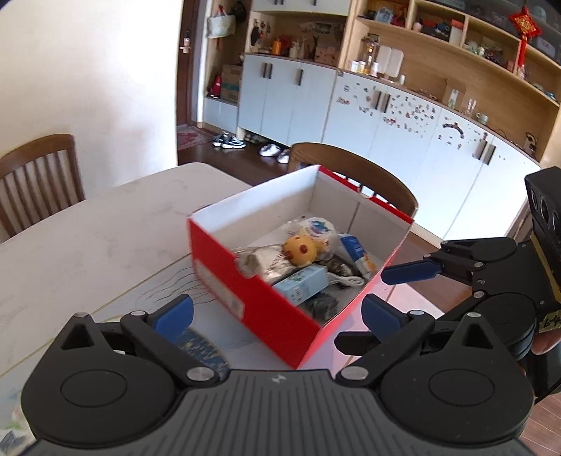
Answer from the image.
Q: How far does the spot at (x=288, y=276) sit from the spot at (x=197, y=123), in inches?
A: Around 122 inches, point to point.
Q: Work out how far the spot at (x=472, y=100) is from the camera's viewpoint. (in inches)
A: Approximately 53 inches.
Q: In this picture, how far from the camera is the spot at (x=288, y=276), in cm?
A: About 37 centimeters from the camera.
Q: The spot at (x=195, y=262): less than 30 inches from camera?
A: yes
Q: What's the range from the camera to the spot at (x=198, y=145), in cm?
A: It's about 258 centimeters away.
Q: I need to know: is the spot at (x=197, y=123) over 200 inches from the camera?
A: no
